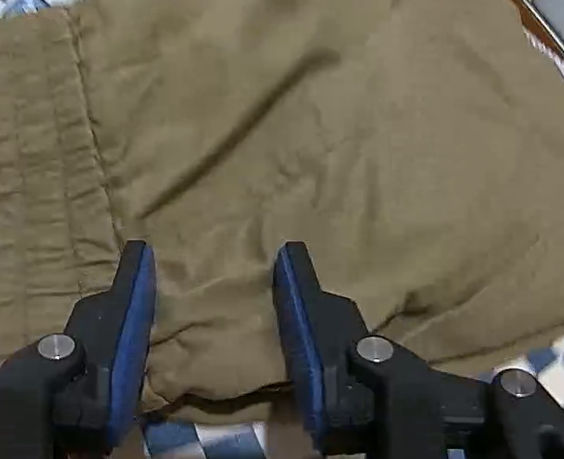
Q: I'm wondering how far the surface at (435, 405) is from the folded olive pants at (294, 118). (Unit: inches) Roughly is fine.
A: The actual distance between the folded olive pants at (294, 118) and the surface at (435, 405) is close to 5 inches.
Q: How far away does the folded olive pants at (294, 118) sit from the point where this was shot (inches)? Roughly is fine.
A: The z-distance from the camera to the folded olive pants at (294, 118) is 7 inches.
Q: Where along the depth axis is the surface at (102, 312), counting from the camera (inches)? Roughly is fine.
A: The surface at (102, 312) is at a depth of 4 inches.
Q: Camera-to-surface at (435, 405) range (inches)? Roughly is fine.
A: The image puts the surface at (435, 405) at a depth of 3 inches.
